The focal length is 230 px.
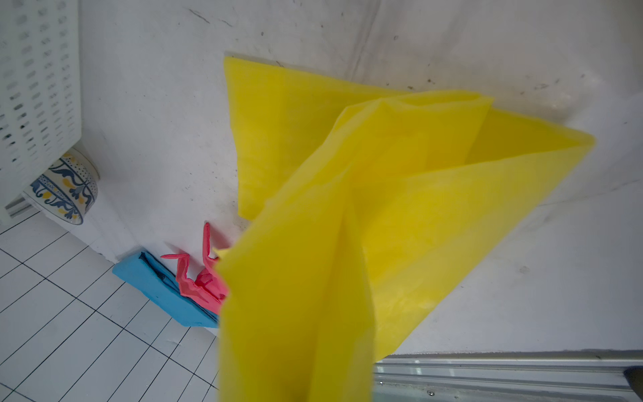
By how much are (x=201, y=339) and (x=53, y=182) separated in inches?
24.11

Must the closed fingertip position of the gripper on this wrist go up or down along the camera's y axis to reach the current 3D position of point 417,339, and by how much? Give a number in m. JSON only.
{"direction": "down", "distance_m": 0.103}

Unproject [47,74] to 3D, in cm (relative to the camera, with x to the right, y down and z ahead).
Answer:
(-21.3, -9.5, 17.9)

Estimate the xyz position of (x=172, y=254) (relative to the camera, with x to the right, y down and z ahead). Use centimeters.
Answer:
(-23.3, 8.1, 37.0)

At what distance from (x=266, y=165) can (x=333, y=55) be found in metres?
0.09

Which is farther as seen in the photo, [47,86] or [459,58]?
[47,86]

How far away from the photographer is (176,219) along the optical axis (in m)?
0.31

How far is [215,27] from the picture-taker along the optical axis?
13.9 centimetres

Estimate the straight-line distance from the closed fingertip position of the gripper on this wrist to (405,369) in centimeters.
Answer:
32.0

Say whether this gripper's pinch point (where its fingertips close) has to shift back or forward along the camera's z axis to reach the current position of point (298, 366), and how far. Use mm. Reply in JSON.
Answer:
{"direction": "back", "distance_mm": 28}

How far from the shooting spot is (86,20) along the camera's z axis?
0.17 m

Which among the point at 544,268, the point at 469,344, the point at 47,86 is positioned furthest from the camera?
the point at 469,344

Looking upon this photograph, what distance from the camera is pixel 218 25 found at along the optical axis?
5.43 inches

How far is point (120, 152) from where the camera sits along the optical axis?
10.48 inches

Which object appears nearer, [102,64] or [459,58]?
[459,58]

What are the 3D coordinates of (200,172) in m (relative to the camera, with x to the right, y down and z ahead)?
(-0.116, -0.028, 0.230)

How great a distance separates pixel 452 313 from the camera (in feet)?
0.71

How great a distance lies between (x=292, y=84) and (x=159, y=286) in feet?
1.69

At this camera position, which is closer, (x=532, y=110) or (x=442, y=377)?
(x=532, y=110)

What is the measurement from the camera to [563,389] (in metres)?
0.22

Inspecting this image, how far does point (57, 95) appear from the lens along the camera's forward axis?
196 mm

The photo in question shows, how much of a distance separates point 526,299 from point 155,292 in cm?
65.6

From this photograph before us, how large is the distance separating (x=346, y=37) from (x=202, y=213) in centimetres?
24.2

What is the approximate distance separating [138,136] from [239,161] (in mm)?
127

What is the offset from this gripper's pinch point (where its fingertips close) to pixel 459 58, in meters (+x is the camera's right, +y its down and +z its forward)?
(0.068, -0.114, 0.010)

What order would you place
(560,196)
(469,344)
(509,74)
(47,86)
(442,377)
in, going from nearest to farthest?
(509,74) < (560,196) < (47,86) < (469,344) < (442,377)

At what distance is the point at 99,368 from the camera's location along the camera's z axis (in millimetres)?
560
